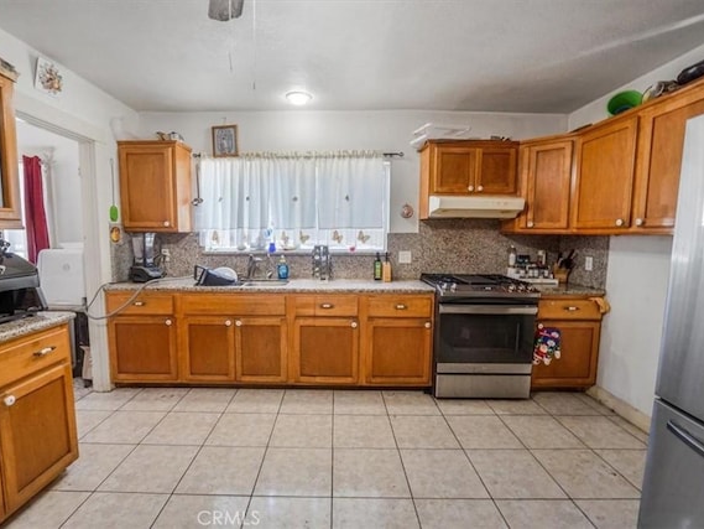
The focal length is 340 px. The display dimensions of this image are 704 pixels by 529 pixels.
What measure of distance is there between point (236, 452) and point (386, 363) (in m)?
1.32

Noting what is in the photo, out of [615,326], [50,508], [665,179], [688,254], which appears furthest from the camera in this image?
[615,326]

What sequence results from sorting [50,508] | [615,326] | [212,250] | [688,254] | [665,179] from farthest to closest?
[212,250]
[615,326]
[665,179]
[50,508]
[688,254]

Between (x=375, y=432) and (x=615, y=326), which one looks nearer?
(x=375, y=432)

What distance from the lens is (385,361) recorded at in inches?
113

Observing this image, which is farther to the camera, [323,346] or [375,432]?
[323,346]

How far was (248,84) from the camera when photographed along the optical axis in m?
2.64

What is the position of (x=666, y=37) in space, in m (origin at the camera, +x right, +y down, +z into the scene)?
(1.84, -1.33, 2.12)

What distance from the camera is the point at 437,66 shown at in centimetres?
241

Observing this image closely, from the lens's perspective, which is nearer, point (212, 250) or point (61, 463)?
point (61, 463)

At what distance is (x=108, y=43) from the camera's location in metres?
2.05

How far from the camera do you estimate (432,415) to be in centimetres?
259

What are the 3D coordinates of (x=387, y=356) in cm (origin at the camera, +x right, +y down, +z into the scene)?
(29, 76, 288)

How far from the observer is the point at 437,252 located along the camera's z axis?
3.40 metres

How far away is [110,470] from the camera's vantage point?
1.88 meters

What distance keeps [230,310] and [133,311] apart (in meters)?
0.82

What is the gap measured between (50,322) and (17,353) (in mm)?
199

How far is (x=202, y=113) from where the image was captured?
3.23 metres

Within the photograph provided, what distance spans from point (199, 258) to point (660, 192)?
3.52m

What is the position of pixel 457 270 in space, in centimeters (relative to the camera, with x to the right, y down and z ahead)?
(102, 6, 343)

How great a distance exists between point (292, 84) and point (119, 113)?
1.62 metres

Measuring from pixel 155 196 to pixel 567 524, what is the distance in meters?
3.53

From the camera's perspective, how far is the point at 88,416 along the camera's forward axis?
242cm
